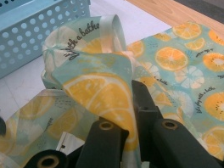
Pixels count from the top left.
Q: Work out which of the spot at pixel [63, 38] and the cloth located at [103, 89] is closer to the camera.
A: the cloth located at [103, 89]
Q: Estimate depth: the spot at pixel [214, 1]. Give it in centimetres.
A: 141.5 cm
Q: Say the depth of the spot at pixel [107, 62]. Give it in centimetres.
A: 11.3 cm
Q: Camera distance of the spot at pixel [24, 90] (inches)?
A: 11.5 in
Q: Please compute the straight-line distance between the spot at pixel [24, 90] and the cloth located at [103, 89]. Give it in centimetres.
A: 24.3 cm
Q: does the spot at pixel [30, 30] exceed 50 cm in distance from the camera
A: no
